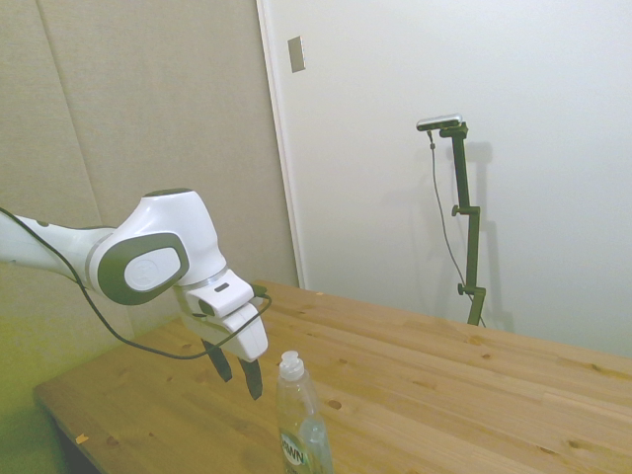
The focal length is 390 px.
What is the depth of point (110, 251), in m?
0.46
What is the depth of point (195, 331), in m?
0.66
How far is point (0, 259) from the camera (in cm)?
47.0
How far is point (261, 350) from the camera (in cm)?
55.4
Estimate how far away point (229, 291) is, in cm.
54.5
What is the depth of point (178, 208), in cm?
52.0
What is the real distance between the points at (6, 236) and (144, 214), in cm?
15.8
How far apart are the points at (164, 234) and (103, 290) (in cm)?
9.8
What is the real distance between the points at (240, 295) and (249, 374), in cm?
14.1
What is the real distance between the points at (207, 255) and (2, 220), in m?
0.24
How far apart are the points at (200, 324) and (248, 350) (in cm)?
12.6
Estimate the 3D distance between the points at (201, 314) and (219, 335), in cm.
4.2
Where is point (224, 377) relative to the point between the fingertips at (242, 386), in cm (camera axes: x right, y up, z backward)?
-3.5, 0.8, -2.1
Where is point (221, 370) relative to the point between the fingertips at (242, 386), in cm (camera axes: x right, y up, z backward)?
-3.9, 2.1, -1.6
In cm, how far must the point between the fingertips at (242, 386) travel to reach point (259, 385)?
5.4
